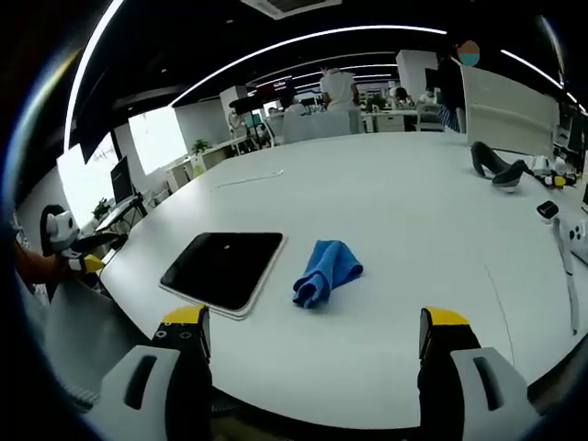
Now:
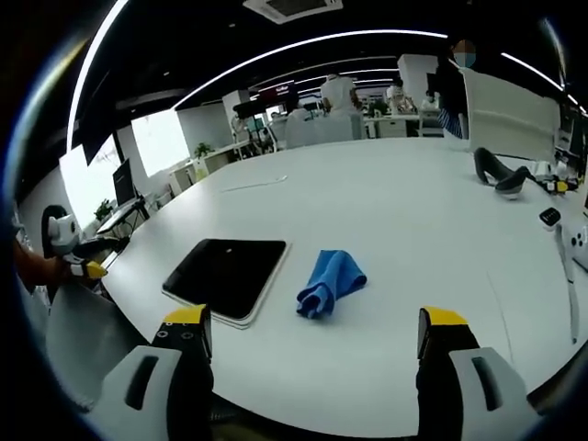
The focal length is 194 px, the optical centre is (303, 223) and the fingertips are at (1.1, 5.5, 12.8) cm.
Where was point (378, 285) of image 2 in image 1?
[375, 275]
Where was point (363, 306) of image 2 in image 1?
[360, 296]
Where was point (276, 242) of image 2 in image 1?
[273, 234]
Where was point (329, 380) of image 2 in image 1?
[325, 371]
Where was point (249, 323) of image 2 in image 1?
[245, 314]
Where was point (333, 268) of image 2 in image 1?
[329, 257]
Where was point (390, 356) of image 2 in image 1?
[389, 349]
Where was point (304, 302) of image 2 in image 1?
[300, 291]
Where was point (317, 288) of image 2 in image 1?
[313, 277]
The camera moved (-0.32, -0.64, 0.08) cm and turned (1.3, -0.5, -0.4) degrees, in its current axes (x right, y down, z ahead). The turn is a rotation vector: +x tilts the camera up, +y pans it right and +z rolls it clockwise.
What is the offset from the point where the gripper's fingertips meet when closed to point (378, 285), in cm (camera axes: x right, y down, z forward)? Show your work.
Same point in image 1: (375, 275)
Lens distortion: small
Without the rotation = (375, 275) rotated by (-1.3, 0.5, 0.4) degrees = (377, 280)
Disparity in y = 280 - 285 = -5 px, too small to triangulate
Estimated depth ≈ 21.2 cm
Right of the camera ≈ 9.0 cm
Down from the camera ≈ 7.4 cm
Offset = (right, down, depth) - fingertips = (9.0, 7.4, 21.2) - (1.1, 5.5, 12.8) = (7.9, 1.9, 8.4) cm
Between the fingers? no
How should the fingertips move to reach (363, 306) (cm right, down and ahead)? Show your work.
Same point in image 1: (360, 296)
Lens distortion: small
Without the rotation = (360, 296) rotated by (-1.3, 0.5, 0.4) degrees = (362, 302)
Disparity in y = 302 - 306 = -4 px, too small to triangulate
Estimated depth ≈ 19.5 cm
Right of the camera ≈ 6.7 cm
Down from the camera ≈ 9.2 cm
Offset = (right, down, depth) - fingertips = (6.7, 9.2, 19.5) - (1.1, 5.5, 12.8) = (5.6, 3.7, 6.7) cm
Between the fingers? no
